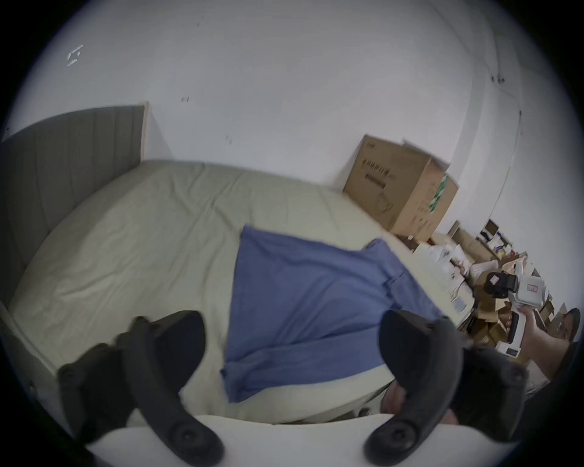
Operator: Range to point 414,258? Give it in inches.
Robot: around 28.7 in
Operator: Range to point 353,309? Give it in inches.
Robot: around 14.1 in
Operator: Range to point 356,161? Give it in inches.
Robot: around 47.8 in
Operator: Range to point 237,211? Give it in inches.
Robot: around 22.3 in
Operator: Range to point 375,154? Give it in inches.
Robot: around 40.3 in
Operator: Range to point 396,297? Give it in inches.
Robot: around 17.0 in
